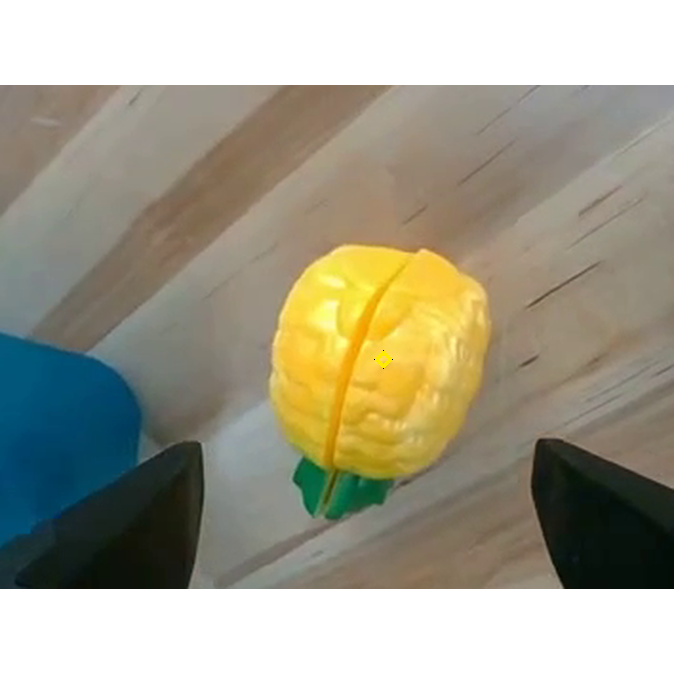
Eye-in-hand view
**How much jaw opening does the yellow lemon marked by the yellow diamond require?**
To grasp the yellow lemon marked by the yellow diamond, the gripper must open about 0.045 m.

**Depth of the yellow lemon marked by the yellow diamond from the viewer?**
Relative to the camera, the yellow lemon marked by the yellow diamond sits at a depth of 0.123 m.

